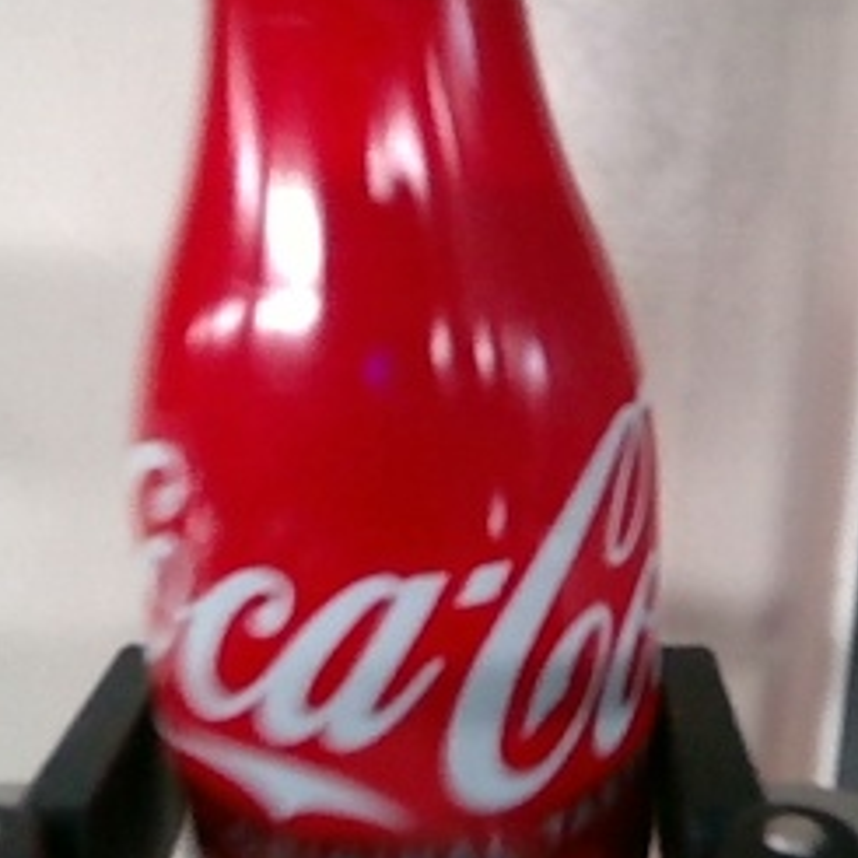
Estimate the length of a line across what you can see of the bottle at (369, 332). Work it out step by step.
Real span ≈ 4.1 cm
Edges: (153, 336), (626, 328)
Span in pixels = √((626 − 153)² + (336 − 328)²) = 473 px
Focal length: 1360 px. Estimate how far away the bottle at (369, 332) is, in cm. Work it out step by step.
Distance = focal length × real span ÷ span in pixels = 1360 × 4.1 ÷ 473 = 11.8 cm
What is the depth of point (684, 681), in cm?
13.7
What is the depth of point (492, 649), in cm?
11.2
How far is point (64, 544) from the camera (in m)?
0.212
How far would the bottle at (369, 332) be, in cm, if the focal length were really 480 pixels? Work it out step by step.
Distance = focal length × real span ÷ span in pixels = 480 × 4.1 ÷ 473 = 4.2 cm
